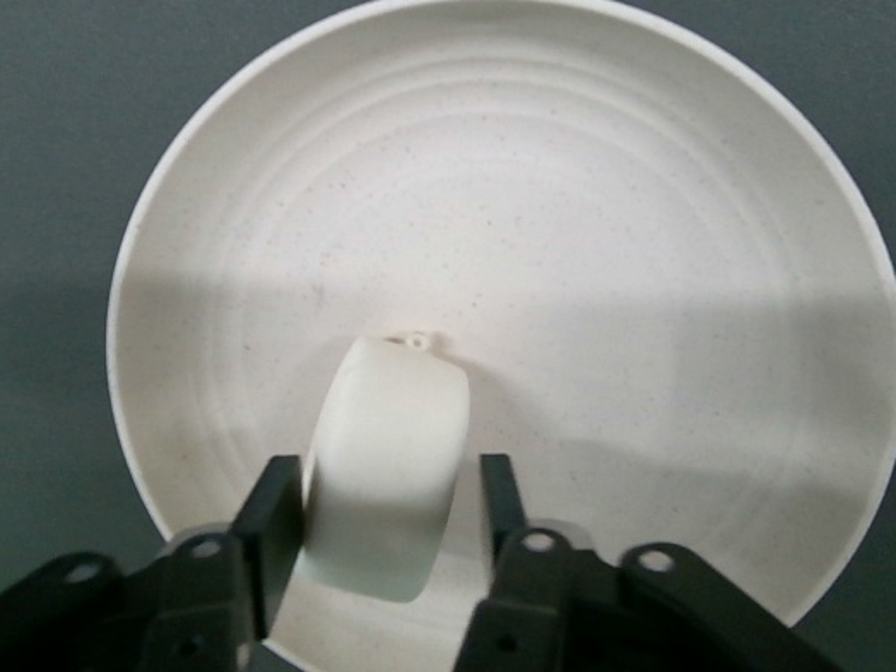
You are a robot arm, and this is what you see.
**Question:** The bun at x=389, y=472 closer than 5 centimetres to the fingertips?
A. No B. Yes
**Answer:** B

